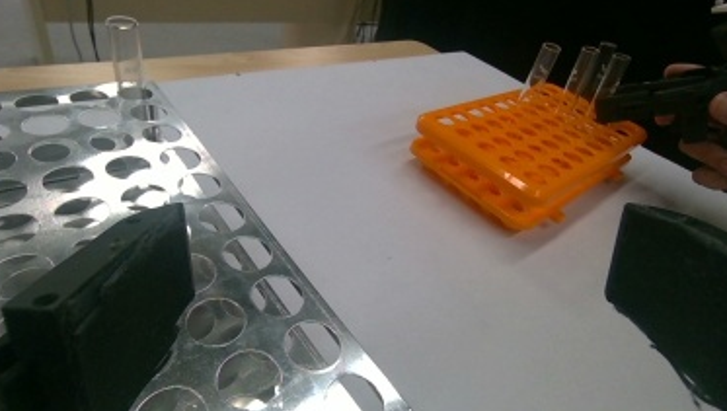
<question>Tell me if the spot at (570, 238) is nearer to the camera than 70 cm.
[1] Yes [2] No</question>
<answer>1</answer>
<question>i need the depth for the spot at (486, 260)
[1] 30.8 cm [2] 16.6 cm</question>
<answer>1</answer>
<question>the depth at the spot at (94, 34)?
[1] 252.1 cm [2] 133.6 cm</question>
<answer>2</answer>
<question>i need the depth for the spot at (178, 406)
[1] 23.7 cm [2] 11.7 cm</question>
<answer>2</answer>
